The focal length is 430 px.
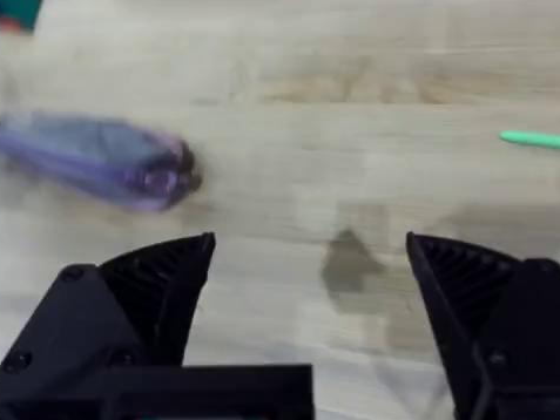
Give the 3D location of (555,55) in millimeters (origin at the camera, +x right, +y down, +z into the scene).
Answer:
(231, -129, 343)

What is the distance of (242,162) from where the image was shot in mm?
428

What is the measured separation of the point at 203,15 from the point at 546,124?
350mm

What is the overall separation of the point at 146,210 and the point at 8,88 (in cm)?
25.9

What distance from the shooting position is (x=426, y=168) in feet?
1.22

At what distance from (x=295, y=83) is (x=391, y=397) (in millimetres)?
300

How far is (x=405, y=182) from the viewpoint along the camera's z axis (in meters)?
0.38

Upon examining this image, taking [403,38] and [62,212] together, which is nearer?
[403,38]

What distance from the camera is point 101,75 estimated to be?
0.49 meters

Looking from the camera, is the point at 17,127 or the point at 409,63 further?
the point at 17,127

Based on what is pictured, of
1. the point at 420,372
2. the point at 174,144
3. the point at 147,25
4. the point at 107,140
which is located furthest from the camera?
the point at 147,25

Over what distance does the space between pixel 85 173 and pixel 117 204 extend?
0.06 meters

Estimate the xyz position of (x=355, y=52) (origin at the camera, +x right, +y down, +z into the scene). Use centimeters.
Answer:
(7.1, -14.9, 40.0)

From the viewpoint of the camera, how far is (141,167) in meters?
0.39

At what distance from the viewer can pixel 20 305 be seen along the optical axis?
0.50m

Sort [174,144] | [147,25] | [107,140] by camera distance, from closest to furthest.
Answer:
[107,140] < [174,144] < [147,25]

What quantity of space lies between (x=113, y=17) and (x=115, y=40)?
0.095 feet

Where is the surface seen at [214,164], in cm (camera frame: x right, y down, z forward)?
(-6.6, -4.6, 43.8)

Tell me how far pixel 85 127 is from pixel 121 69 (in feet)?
0.34

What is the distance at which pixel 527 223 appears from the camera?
0.34m

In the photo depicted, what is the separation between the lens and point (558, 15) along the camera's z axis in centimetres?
34.5

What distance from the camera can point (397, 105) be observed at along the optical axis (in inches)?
15.08

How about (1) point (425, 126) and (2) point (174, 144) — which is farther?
(2) point (174, 144)
